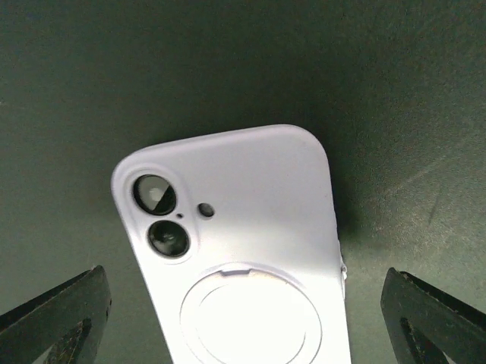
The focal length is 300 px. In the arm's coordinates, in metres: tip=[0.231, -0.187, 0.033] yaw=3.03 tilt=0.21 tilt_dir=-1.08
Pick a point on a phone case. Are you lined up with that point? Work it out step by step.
Phone case: at (254, 292)
Where the gripper would land: (250, 264)
Offset right in the image ≈ 0.001 m
Offset up in the image ≈ -0.012 m
Image right, in the arm's axes = (cos(yaw), sin(yaw)) = (cos(3.03), sin(3.03)) = (-0.994, 0.111)
Image up, in the arm's axes = (-sin(yaw), cos(yaw)) = (-0.111, -0.994)
Move = offset right · image right + offset up · image up = 0.001 · (-0.994, 0.111) + (-0.012) · (-0.111, -0.994) = (0.000, 0.012) m
Target = tip + move = (0.231, -0.187) + (0.000, 0.012) = (0.231, -0.175) m
Distance to move = √(0.000² + 0.012²) = 0.012 m
Lined up (within 0.02 m)? 0.012 < 0.02, so yes
